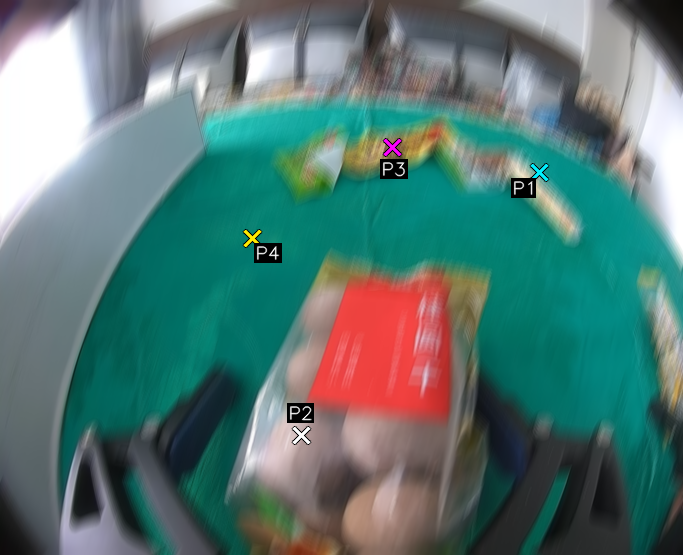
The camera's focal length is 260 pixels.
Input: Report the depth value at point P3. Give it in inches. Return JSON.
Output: {"value_in": 8.8}
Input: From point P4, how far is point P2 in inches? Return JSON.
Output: {"value_in": 5.4}
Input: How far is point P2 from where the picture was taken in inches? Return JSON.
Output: {"value_in": 2.4}
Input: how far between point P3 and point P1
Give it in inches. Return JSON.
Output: {"value_in": 8.5}
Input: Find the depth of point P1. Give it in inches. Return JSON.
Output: {"value_in": 9.9}
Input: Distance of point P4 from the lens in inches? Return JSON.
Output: {"value_in": 6.5}
